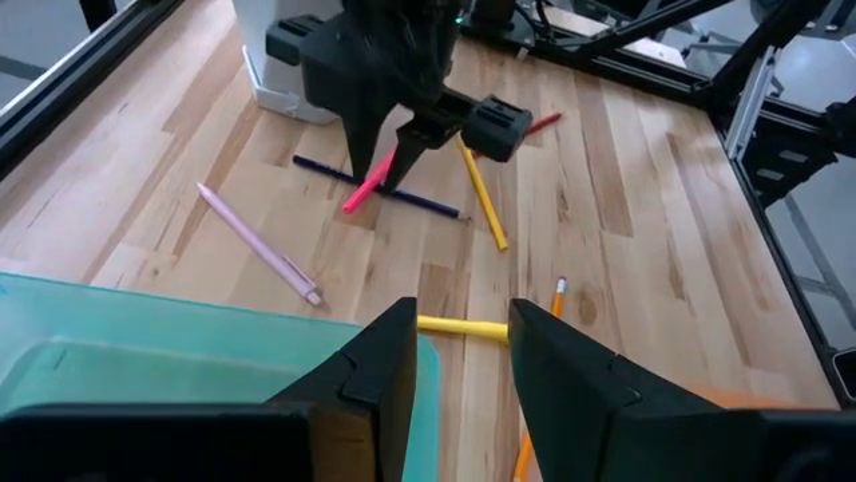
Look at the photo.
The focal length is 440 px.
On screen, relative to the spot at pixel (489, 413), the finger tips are higher.
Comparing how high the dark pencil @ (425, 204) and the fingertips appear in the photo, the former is higher.
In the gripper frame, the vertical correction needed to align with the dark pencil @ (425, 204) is 47 mm down.
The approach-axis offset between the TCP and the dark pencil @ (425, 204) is 295 mm.
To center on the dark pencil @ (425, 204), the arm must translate left.
